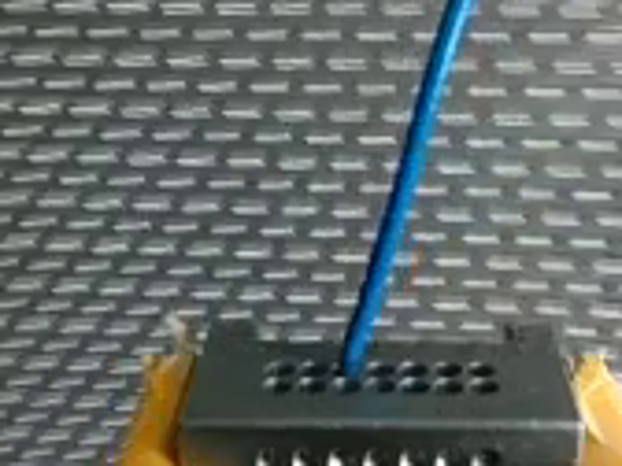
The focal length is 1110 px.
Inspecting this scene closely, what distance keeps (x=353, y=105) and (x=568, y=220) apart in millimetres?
91

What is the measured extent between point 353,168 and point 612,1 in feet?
0.365

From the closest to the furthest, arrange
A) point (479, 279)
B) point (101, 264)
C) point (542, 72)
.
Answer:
1. point (542, 72)
2. point (479, 279)
3. point (101, 264)

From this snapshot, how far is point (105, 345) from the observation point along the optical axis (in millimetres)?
481

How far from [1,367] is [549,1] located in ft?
0.936

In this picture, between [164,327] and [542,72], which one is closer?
[542,72]

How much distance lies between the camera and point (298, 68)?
1.325 ft

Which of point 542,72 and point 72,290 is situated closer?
point 542,72

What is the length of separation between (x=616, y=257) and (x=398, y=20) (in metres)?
0.122

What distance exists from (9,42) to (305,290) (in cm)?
14.7

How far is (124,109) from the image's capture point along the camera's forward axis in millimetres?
426

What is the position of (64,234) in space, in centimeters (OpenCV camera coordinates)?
(-10.0, 0.1, 45.8)

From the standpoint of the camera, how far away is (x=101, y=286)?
467 millimetres

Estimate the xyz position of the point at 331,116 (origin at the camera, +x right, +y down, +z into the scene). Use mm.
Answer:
(8, -43, 410)

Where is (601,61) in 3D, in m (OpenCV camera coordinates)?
(0.100, -0.059, 0.380)

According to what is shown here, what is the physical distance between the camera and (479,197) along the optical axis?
41.4cm

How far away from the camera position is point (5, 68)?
427 millimetres

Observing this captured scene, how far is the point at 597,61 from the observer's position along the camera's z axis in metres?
0.380

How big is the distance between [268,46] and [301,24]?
0.015 meters

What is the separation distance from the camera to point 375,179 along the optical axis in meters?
0.419

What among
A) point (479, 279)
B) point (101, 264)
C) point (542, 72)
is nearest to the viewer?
point (542, 72)

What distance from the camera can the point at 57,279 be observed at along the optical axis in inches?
18.49

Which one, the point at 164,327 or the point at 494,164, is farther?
the point at 164,327
